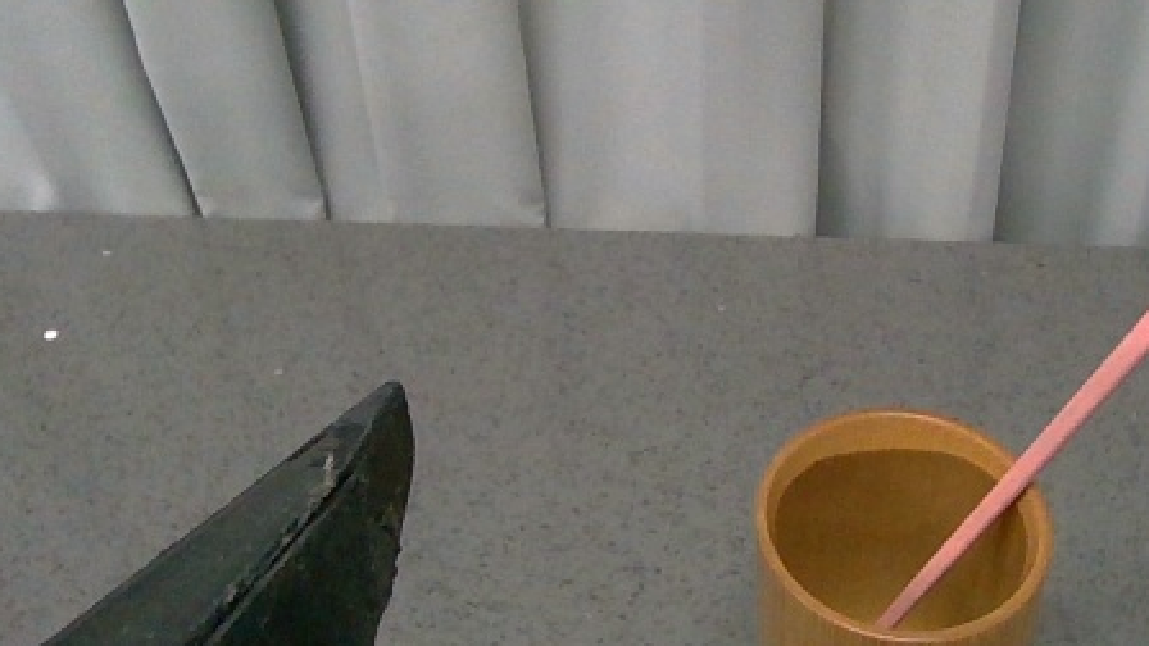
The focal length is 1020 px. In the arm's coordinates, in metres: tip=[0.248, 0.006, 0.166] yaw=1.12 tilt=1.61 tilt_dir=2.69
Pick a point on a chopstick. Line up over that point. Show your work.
Chopstick: at (1075, 416)
Spot straight below the gripper: below the picture
Offset right in the picture ≈ 0.082 m
Offset up in the picture ≈ 0.135 m
Picture right, in the arm's axes = (cos(yaw), sin(yaw)) = (cos(1.12), sin(1.12)) = (0.436, 0.900)
Picture up, in the arm's axes = (-sin(yaw), cos(yaw)) = (-0.900, 0.436)
Move = offset right × picture right + offset up × picture up = 0.082 × (0.436, 0.900) + 0.135 × (-0.900, 0.436) = (-0.086, 0.133) m
New position = tip + move = (0.248, 0.006) + (-0.086, 0.133) = (0.162, 0.139) m
Distance to move = √((-0.086)² + 0.133²) = 0.158 m
Lined up before moving (within 0.02 m)? 0.158 ≥ 0.02, so no
